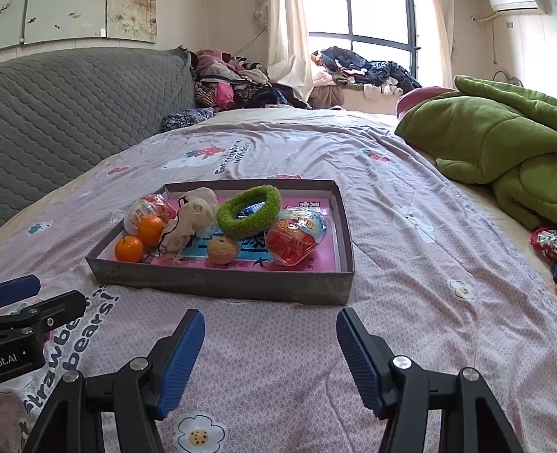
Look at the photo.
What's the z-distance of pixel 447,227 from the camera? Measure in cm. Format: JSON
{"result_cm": 30.1}
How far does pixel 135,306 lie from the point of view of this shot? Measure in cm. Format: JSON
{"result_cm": 21.0}
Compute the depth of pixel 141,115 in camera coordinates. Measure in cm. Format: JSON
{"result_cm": 106.5}
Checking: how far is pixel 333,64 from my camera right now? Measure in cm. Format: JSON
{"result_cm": 237.8}
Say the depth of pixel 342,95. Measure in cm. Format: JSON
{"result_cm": 241.6}
